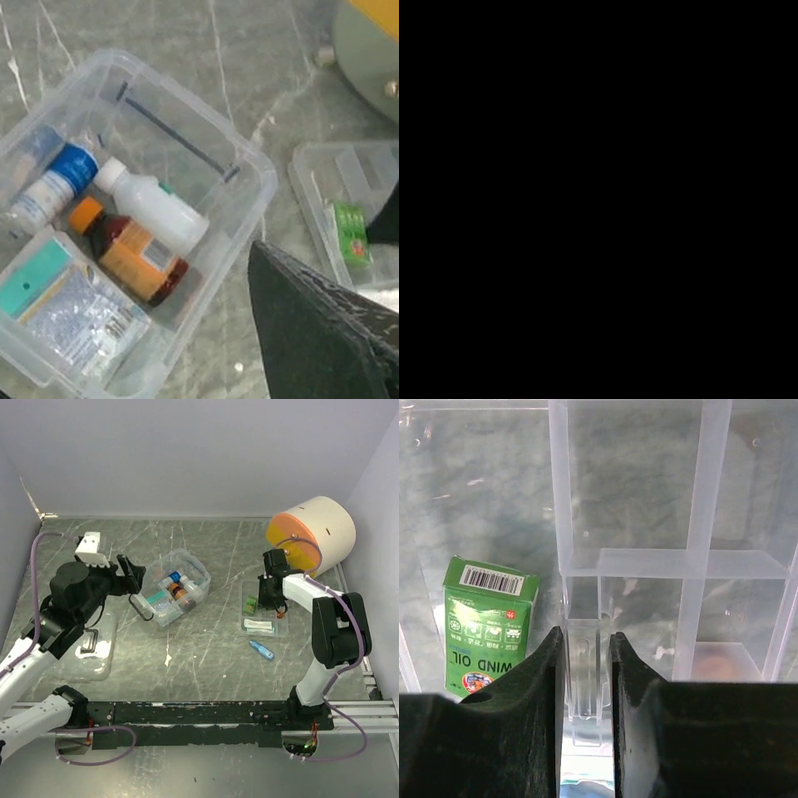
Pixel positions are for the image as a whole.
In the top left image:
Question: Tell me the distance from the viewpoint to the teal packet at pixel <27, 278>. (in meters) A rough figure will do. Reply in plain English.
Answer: The z-distance from the camera to the teal packet at pixel <27, 278> is 0.40 m.

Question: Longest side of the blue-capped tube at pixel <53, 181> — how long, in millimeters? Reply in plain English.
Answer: The estimated length of the blue-capped tube at pixel <53, 181> is 88 mm.

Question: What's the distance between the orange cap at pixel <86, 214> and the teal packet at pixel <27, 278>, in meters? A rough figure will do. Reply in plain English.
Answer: The distance from the orange cap at pixel <86, 214> to the teal packet at pixel <27, 278> is 0.07 m.

